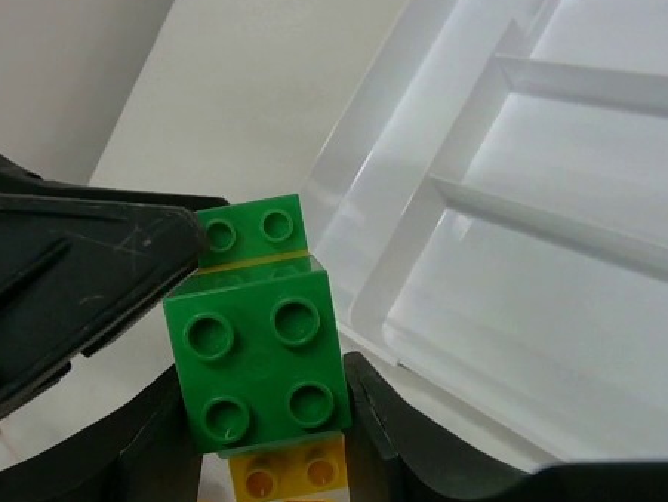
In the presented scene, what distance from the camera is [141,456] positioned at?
3.19 inches

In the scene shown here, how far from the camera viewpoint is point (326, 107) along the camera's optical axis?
18.76 inches

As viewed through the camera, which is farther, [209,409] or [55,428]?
[55,428]

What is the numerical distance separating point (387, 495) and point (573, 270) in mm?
270

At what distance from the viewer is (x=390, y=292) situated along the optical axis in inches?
14.12

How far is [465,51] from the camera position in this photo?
41.0 cm

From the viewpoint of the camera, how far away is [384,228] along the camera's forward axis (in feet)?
1.293

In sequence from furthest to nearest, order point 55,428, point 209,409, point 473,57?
point 55,428
point 473,57
point 209,409

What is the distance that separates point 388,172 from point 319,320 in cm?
30.5

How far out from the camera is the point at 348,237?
41.0 cm

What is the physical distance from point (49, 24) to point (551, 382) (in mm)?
679

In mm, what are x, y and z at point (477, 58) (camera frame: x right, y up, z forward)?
(94, 127, 401)

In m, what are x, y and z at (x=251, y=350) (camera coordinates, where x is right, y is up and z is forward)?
(-0.017, -0.020, 0.117)

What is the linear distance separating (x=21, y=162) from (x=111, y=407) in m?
0.362

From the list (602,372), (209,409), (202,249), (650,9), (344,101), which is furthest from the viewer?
(344,101)

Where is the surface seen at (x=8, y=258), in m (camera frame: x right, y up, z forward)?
(-0.085, -0.002, 0.147)

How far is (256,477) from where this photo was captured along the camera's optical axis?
138mm

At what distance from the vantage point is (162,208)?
0.145 metres

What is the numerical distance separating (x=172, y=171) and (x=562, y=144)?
14.65 inches

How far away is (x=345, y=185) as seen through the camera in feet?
1.380

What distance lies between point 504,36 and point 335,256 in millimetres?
171

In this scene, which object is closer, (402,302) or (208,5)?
(402,302)
